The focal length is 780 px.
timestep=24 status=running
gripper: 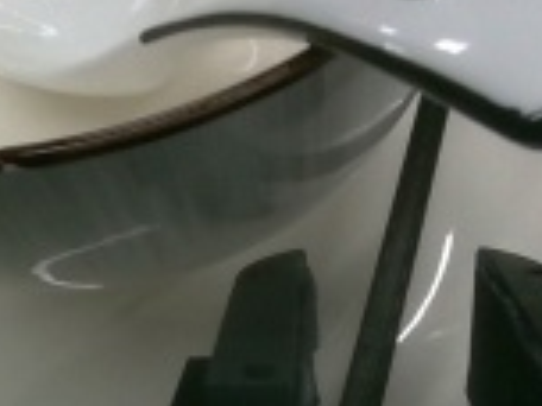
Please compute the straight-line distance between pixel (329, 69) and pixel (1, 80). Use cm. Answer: Approximately 8.4 cm.
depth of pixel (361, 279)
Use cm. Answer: Approximately 14.1 cm.
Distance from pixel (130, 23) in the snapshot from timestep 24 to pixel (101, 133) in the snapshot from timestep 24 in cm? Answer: Approximately 7.6 cm.
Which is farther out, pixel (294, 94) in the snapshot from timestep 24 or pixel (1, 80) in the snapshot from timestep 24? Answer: Pixel (1, 80) in the snapshot from timestep 24.
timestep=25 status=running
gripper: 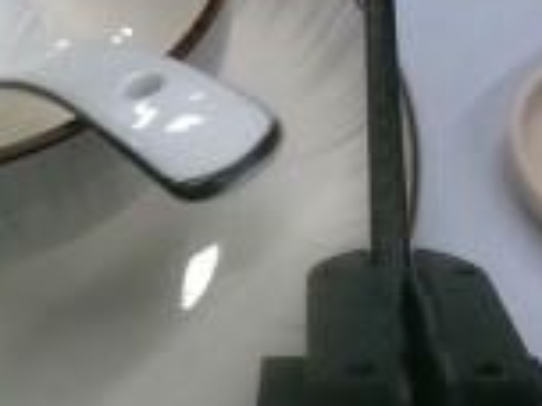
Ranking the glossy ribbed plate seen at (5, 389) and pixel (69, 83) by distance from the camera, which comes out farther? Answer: The glossy ribbed plate seen at (5, 389).
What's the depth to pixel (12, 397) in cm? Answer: Approximately 16.3 cm.
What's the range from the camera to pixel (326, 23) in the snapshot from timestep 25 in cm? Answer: Approximately 20.2 cm.
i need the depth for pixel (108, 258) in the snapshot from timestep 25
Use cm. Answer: Approximately 18.2 cm.
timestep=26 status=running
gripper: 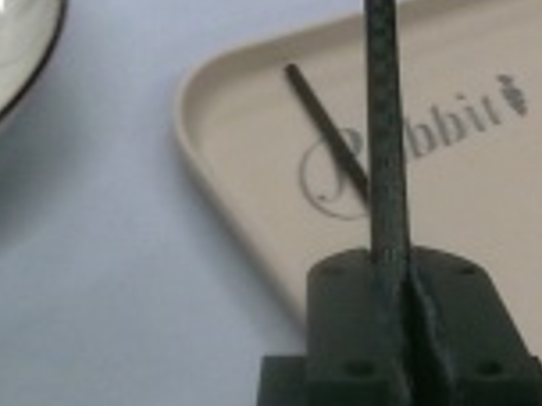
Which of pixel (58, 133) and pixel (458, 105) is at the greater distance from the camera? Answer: Pixel (458, 105).
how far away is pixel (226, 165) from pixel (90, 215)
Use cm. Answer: Approximately 4.2 cm.
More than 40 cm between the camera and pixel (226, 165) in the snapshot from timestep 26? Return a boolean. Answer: False
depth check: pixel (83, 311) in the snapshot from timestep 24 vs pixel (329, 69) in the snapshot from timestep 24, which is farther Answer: Pixel (83, 311) in the snapshot from timestep 24.
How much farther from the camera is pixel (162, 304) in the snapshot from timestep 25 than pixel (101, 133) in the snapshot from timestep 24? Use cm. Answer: 10.1 cm.
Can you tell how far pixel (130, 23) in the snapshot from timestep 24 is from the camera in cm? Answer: Approximately 14.6 cm.
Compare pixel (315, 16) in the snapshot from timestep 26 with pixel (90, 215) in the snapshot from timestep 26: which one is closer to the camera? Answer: Pixel (90, 215) in the snapshot from timestep 26.
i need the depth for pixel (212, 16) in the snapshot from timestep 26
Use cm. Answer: Approximately 27.7 cm.
